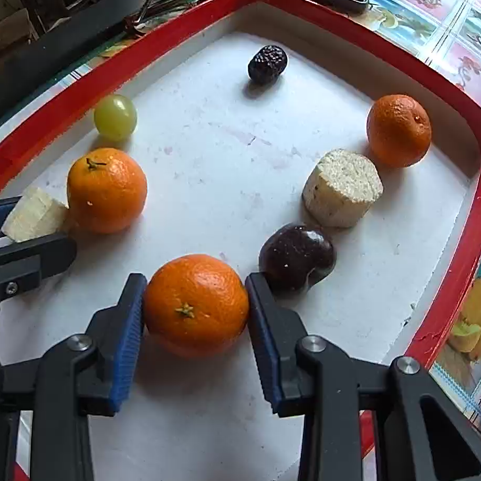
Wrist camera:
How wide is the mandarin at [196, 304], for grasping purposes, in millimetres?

34 mm

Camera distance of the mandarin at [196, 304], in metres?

0.095 m

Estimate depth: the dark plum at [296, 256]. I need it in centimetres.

11.0 cm

